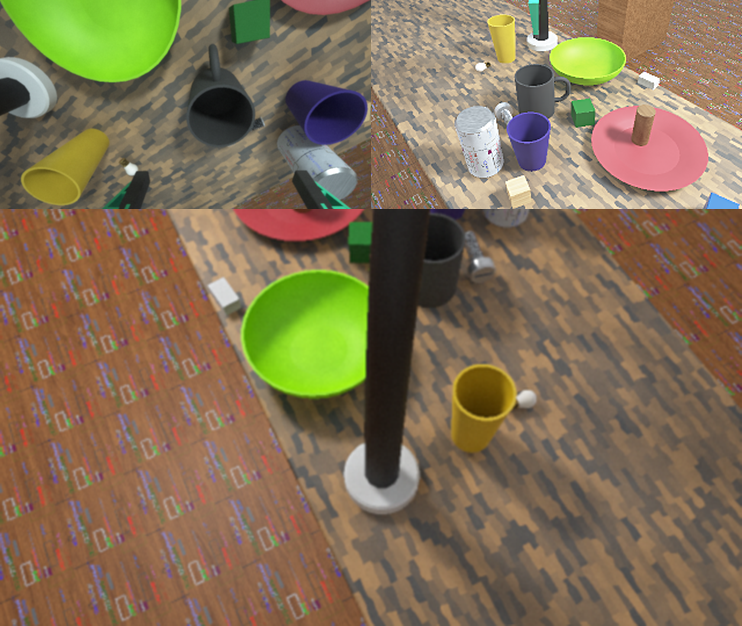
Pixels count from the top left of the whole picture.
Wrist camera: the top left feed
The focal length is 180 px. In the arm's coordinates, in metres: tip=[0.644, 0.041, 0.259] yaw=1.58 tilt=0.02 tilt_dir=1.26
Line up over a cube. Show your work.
Cube: at (250, 20)
Where the gripper would land: (209, 86)
Error right in the picture ≈ 0.047 m
Error up in the picture ≈ 0.090 m
Picture right, in the arm's axes = (cos(yaw), sin(yaw)) = (cos(1.58), sin(1.58)) = (-0.009, 1.000)
Picture up, in the arm's axes = (-sin(yaw), cos(yaw)) = (-1.000, -0.009)
Move = error right * picture right + error up * picture up = 0.047 * (-0.009, 1.000) + 0.090 * (-1.000, -0.009) = (-0.090, 0.046) m
Target = tip + move = (0.644, 0.041) + (-0.090, 0.046) = (0.554, 0.087) m
Distance to move = sqrt((-0.090)^2 + 0.046^2) = 0.101 m
Lined up before the move (within 0.02 m)? 0.101 >= 0.02, so no
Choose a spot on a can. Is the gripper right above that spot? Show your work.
Can: at (317, 162)
Where the gripper would land: (209, 86)
Error right in the picture ≈ 0.144 m
Error up in the picture ≈ -0.077 m
Picture right, in the arm's axes = (cos(yaw), sin(yaw)) = (cos(1.58), sin(1.58)) = (-0.009, 1.000)
Picture up, in the arm's axes = (-sin(yaw), cos(yaw)) = (-1.000, -0.009)
Move = error right * picture right + error up * picture up = 0.144 * (-0.009, 1.000) + (-0.077) * (-1.000, -0.009) = (0.076, 0.145) m
Target = tip + move = (0.644, 0.041) + (0.076, 0.145) = (0.720, 0.186) m
Distance to move = sqrt(0.076^2 + 0.145^2) = 0.164 m
Lined up (within 0.02 m)? 0.164 >= 0.02, so no
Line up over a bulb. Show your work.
Bulb: at (128, 166)
Where the gripper would land: (209, 86)
Error right in the picture ≈ -0.154 m
Error up in the picture ≈ -0.151 m
Picture right, in the arm's axes = (cos(yaw), sin(yaw)) = (cos(1.58), sin(1.58)) = (-0.009, 1.000)
Picture up, in the arm's axes = (-sin(yaw), cos(yaw)) = (-1.000, -0.009)
Move = error right * picture right + error up * picture up = -0.154 * (-0.009, 1.000) + (-0.151) * (-1.000, -0.009) = (0.152, -0.153) m
Target = tip + move = (0.644, 0.041) + (0.152, -0.153) = (0.796, -0.112) m
Distance to move = sqrt(0.152^2 + (-0.153)^2) = 0.216 m
Lined up before the move (within 0.02 m)? 0.216 >= 0.02, so no
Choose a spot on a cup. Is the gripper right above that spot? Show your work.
Cup: at (328, 113)
Where the gripper would land: (209, 86)
Error right in the picture ≈ 0.182 m
Error up in the picture ≈ -0.032 m
Picture right, in the arm's axes = (cos(yaw), sin(yaw)) = (cos(1.58), sin(1.58)) = (-0.009, 1.000)
Picture up, in the arm's axes = (-sin(yaw), cos(yaw)) = (-1.000, -0.009)
Move = error right * picture right + error up * picture up = 0.182 * (-0.009, 1.000) + (-0.032) * (-1.000, -0.009) = (0.030, 0.182) m
Target = tip + move = (0.644, 0.041) + (0.030, 0.182) = (0.674, 0.223) m
Distance to move = sqrt(0.030^2 + 0.182^2) = 0.184 m
Lined up (within 0.02 m)? 0.184 >= 0.02, so no
